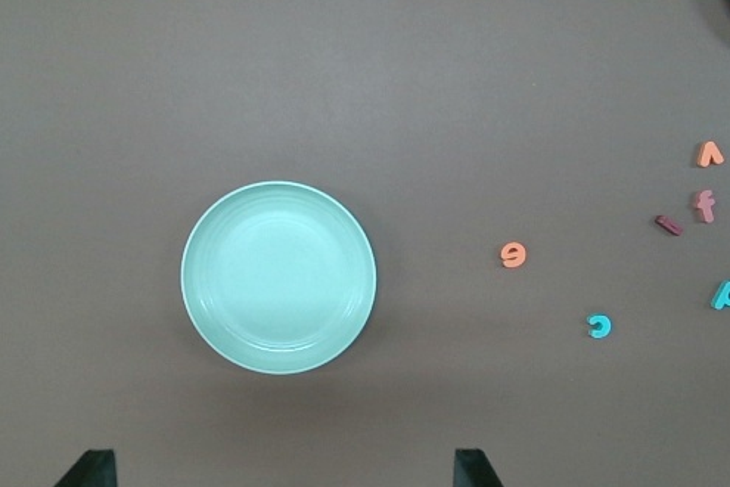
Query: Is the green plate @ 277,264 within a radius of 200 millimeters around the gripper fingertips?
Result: no
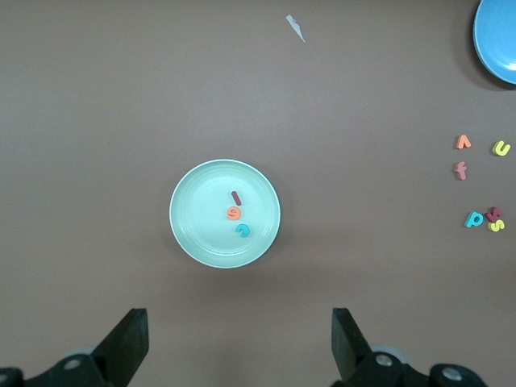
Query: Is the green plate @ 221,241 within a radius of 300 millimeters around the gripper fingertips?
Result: no
